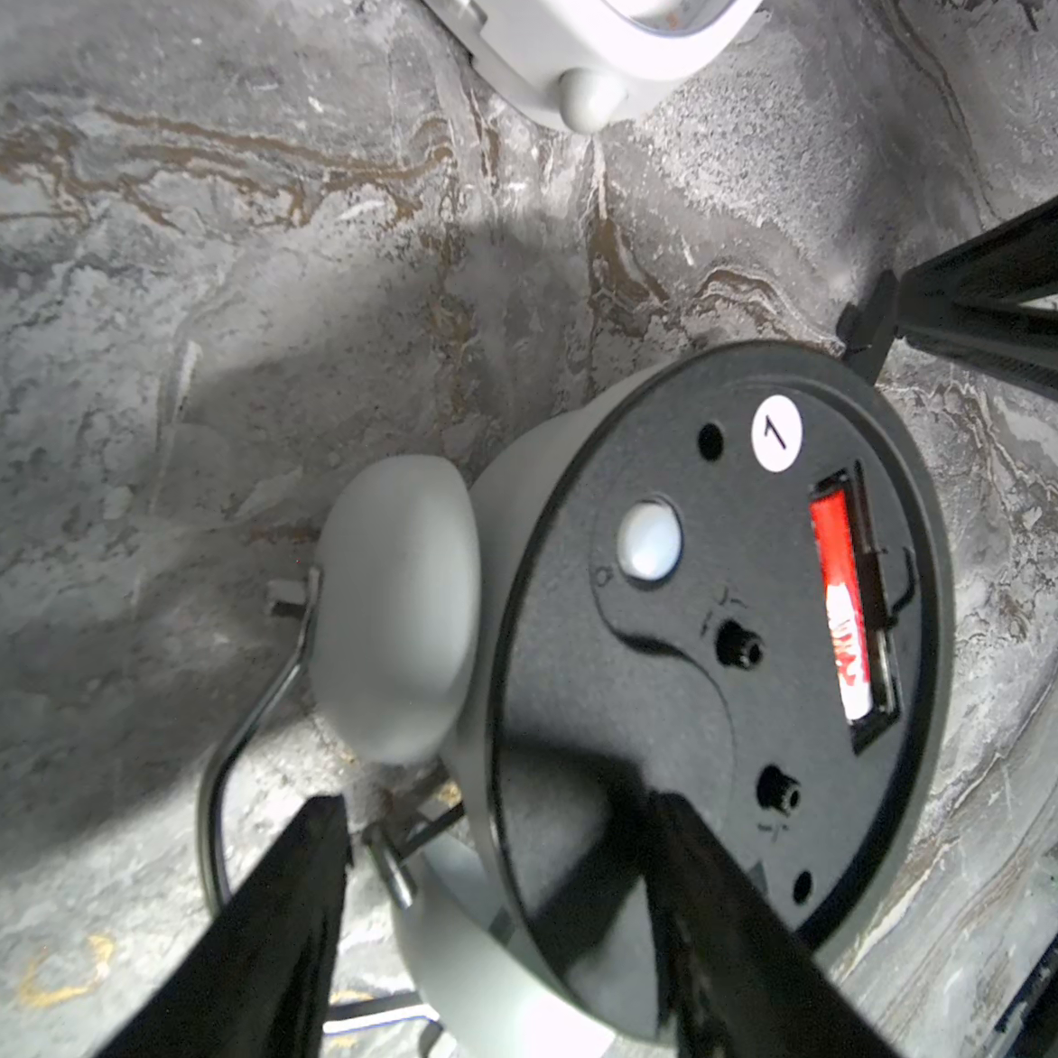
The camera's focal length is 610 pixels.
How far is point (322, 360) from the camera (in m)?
0.119
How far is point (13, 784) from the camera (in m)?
0.100
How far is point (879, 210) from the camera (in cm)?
19.4
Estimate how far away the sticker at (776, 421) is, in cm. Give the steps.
Physical size ~ 1.3 cm
Edge pixels: (776, 394), (776, 472)
Size in the image = 472 - 394 = 78 px
Depth = focal length * physical size / size in the image = 610 * 1.3 / 78 = 10.2 cm
